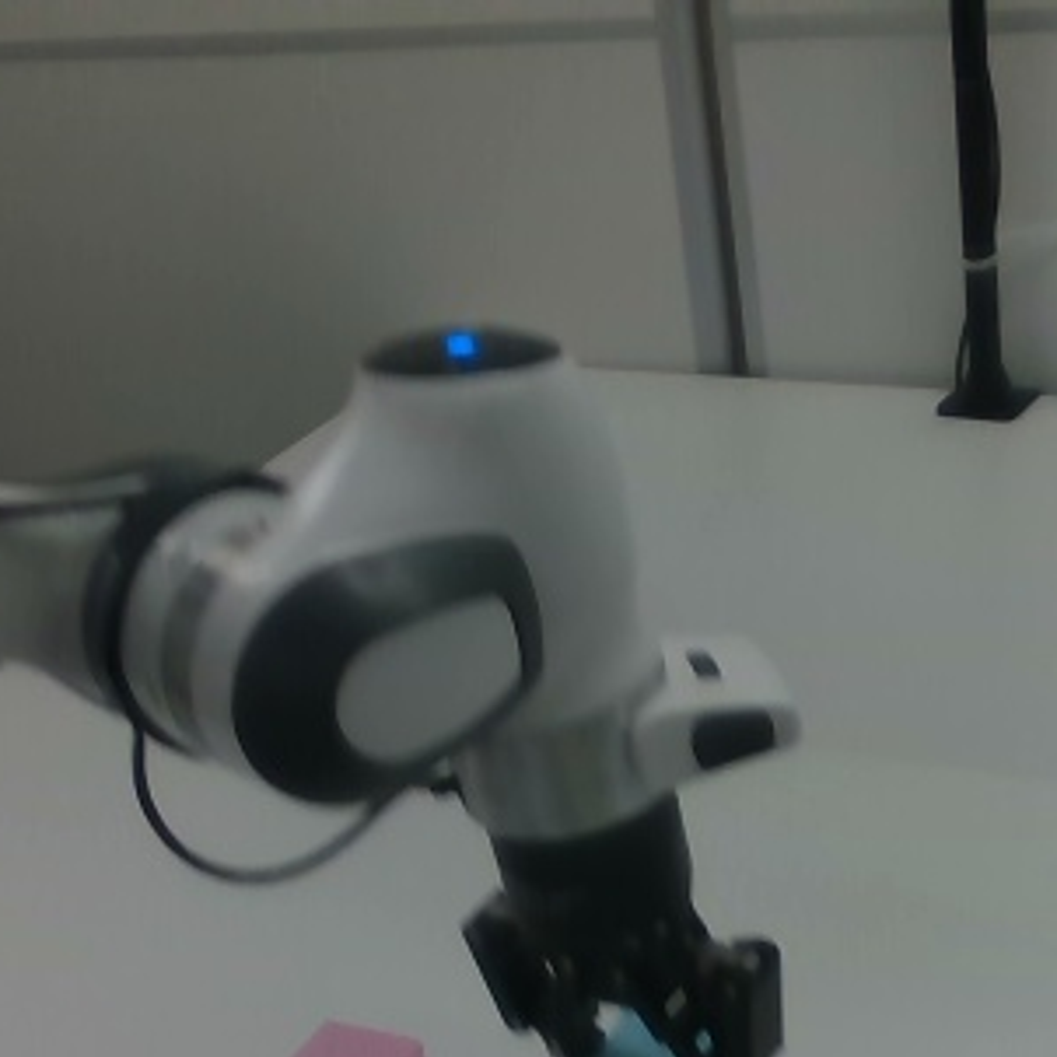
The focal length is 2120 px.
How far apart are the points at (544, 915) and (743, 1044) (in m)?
0.095
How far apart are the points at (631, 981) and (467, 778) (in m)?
0.112
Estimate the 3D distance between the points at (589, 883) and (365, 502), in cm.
18.1
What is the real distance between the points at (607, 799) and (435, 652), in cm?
11.2
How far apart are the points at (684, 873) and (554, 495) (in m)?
0.175
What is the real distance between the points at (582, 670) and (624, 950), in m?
0.138
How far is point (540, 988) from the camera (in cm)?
90.9
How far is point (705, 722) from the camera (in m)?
0.773
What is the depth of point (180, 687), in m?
0.685
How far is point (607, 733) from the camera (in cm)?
75.6
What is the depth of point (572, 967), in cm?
84.4
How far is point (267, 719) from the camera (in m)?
0.665
